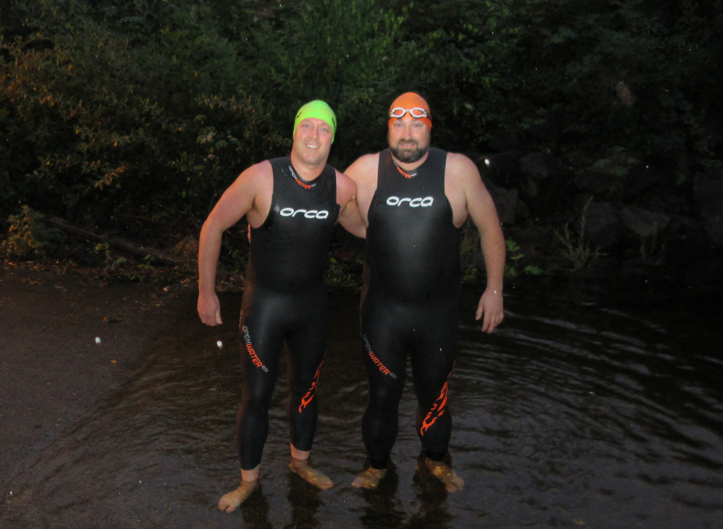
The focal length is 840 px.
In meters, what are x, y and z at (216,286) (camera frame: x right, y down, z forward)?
(-1.49, 0.23, 8.63)

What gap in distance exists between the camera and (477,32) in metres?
12.9

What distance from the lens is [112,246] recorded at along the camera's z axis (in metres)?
9.33

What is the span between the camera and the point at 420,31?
510 inches

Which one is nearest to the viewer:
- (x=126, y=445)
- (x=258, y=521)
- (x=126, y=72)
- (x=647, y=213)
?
(x=258, y=521)

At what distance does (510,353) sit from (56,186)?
5.42 meters

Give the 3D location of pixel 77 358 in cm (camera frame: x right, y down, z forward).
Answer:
(-220, 73, 646)

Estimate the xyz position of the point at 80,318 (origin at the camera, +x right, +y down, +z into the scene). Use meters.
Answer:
(-2.46, 0.48, 7.31)

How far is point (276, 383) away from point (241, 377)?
1.33ft

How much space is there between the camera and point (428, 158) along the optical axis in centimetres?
456

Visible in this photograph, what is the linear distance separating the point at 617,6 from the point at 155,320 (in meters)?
9.94

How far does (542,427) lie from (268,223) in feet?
7.97

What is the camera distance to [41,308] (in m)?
7.43

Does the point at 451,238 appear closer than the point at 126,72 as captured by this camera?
Yes

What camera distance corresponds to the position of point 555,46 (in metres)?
13.4

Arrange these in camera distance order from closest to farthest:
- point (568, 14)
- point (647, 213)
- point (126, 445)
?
point (126, 445) < point (647, 213) < point (568, 14)

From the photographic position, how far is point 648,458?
5.17m

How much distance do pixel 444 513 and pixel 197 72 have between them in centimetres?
597

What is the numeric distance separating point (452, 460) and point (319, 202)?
1.82 metres

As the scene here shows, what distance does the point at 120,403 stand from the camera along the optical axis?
5.76m

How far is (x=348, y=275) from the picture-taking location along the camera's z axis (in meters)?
9.27

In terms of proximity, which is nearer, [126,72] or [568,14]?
[126,72]

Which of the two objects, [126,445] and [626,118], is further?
[626,118]
